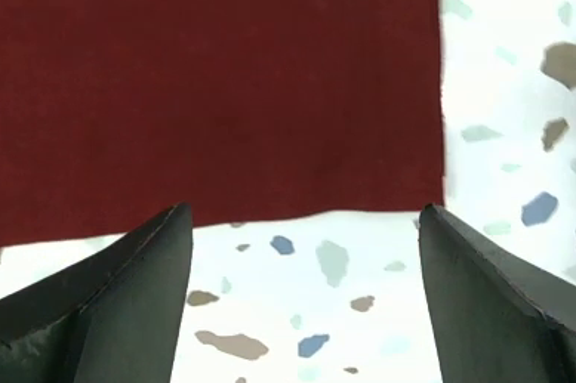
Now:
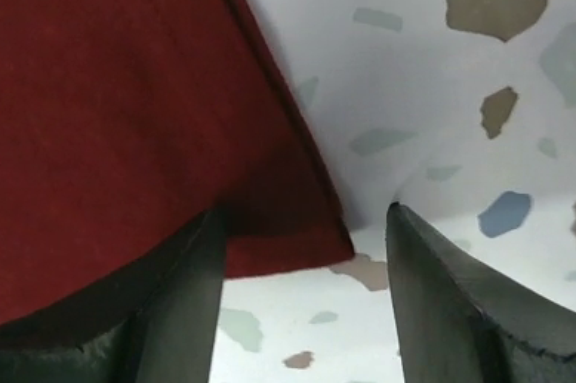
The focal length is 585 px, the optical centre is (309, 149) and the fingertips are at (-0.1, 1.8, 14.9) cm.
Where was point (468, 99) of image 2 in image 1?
[538, 120]
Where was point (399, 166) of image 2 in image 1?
[486, 154]
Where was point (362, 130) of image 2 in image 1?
[471, 124]
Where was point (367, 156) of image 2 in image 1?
[469, 142]
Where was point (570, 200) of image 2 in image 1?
out of view
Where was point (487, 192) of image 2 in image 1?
[533, 189]
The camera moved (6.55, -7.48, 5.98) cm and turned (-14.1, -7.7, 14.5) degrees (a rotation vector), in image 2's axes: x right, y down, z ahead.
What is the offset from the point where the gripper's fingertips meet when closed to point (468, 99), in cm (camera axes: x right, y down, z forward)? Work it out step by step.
In image 1: (538, 120)
Lens distortion: small
Corrected for the turn = (538, 120) rotated by (14.1, 7.7, -14.5) degrees = (614, -111)
Shift in y = -111 − 99 = -210 px
Pixels from centre = -111 − 149 = -260 px
Depth = (focal length × move down − pixels from centre × move ahead) / shift = (585 × (-7.48) − (-260) × 5.98) / (-210) = (-4375.8 − (-1554.8)) / (-210) = -2821 / (-210) = 13.4 cm
Right of the camera = (x − centre x) × depth / focal length = (468 − 309) × 13.4 / 585 = 3.6 cm
Down from the camera = (y − centre y) × depth / focal length = (99 − 149) × 13.4 / 585 = -1.1 cm
From the fingertips = (right, down, depth) − fingertips = (3.6, -1.1, 13.4) − (-0.1, 1.8, 14.9) = (3.7, -2.9, -1.5) cm
Would the fingertips close on that exact spot? no
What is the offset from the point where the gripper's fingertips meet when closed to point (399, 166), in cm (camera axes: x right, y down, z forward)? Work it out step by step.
In image 1: (486, 154)
Lens distortion: small
Corrected for the turn = (486, 154) rotated by (14.1, 7.7, -14.5) degrees = (561, -55)
Shift in y = -55 − 166 = -221 px
Pixels from centre = -55 − 149 = -204 px
Depth = (focal length × move down − pixels from centre × move ahead) / shift = (585 × (-7.48) − (-204) × 5.98) / (-221) = (-4375.8 − (-1219.92)) / (-221) = -3155.88 / (-221) = 14.3 cm
Right of the camera = (x − centre x) × depth / focal length = (399 − 309) × 14.3 / 585 = 2.2 cm
Down from the camera = (y − centre y) × depth / focal length = (166 − 149) × 14.3 / 585 = 0.4 cm
From the fingertips = (right, down, depth) − fingertips = (2.2, 0.4, 14.3) − (-0.1, 1.8, 14.9) = (2.3, -1.4, -0.6) cm
Would the fingertips close on that exact spot? maybe
